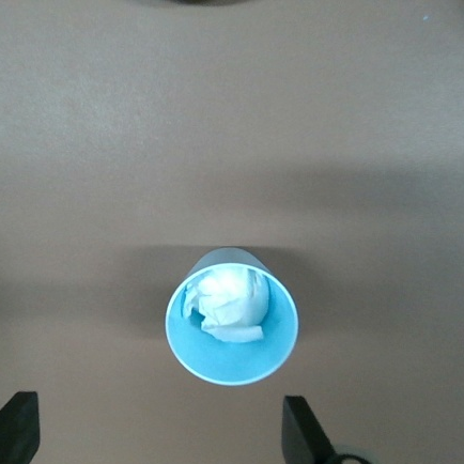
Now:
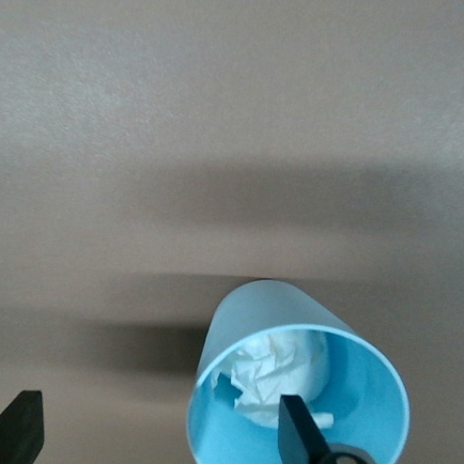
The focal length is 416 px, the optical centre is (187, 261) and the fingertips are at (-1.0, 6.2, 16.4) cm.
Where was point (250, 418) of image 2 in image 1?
[211, 333]
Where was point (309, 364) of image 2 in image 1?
[249, 298]
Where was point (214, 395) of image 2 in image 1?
[188, 321]
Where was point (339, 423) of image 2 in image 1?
[270, 338]
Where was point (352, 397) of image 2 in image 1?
[277, 319]
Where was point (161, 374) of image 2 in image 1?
[156, 319]
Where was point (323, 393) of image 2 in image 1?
[264, 319]
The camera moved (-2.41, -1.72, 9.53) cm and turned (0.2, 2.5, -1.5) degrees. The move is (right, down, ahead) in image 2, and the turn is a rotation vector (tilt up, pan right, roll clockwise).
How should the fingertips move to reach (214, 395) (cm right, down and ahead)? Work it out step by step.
Match in image 1: (188, 321)
Lens distortion: small
Without the rotation = (188, 321) rotated by (-0.2, -2.5, 1.5) degrees = (168, 322)
Disparity in y = 322 − 395 = -73 px
Pixels from centre = 322 − 261 = 61 px
Depth = (focal length × move down − pixels from centre × move ahead) / disparity = (416 × (-1.72) − 61 × 9.53) / (-73) = (-715.52 − 581.33) / (-73) = -1296.85 / (-73) = 17.8 cm
Right of the camera = (x − centre x) × depth / focal length = (214 − 187) × 17.8 / 416 = 1.2 cm
Down from the camera = (y − centre y) × depth / focal length = (395 − 261) × 17.8 / 416 = 5.7 cm
From the fingertips = (right, down, depth) − fingertips = (1.2, 5.7, 17.8) − (-1.0, 6.2, 16.4) = (2.2, -0.5, 1.4) cm
Between the fingers? maybe
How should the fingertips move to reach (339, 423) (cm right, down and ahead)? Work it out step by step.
Match in image 1: (270, 338)
Lens distortion: small
Without the rotation = (270, 338) rotated by (-0.2, -2.5, 1.5) degrees = (249, 341)
Disparity in x = 249 − 339 = -90 px
Pixels from centre = 249 − 187 = 62 px
Depth = (focal length × move right − pixels from centre × move ahead) / disparity = (416 × (-2.41) − 62 × 9.53) / (-90) = (-1002.56 − 590.86) / (-90) = -1593.42 / (-90) = 17.7 cm
Right of the camera = (x − centre x) × depth / focal length = (339 − 187) × 17.7 / 416 = 6.5 cm
Down from the camera = (y − centre y) × depth / focal length = (423 − 261) × 17.7 / 416 = 6.9 cm
From the fingertips = (right, down, depth) − fingertips = (6.5, 6.9, 17.7) − (-1.0, 6.2, 16.4) = (7.5, 0.7, 1.3) cm
Between the fingers? no
